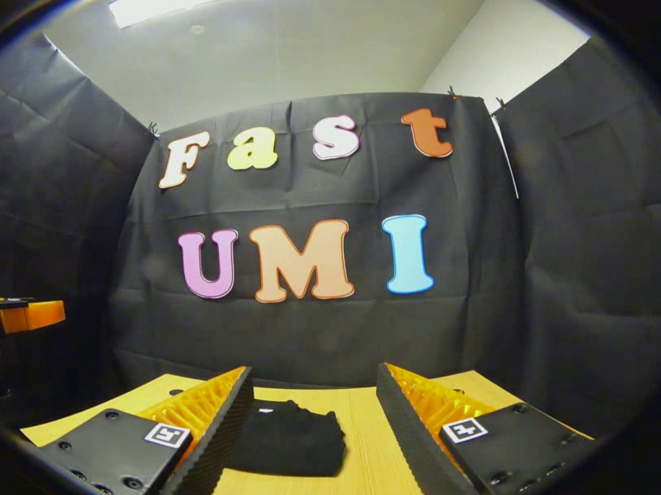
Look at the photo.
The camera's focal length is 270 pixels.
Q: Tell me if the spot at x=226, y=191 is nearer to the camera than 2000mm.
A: yes
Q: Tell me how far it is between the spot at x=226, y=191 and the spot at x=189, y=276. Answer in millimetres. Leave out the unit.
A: 422
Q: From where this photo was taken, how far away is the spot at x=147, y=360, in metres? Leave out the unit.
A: 0.880
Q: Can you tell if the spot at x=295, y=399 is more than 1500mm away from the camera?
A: no
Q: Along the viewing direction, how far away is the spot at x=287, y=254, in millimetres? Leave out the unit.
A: 929
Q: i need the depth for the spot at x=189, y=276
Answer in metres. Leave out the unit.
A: 0.954
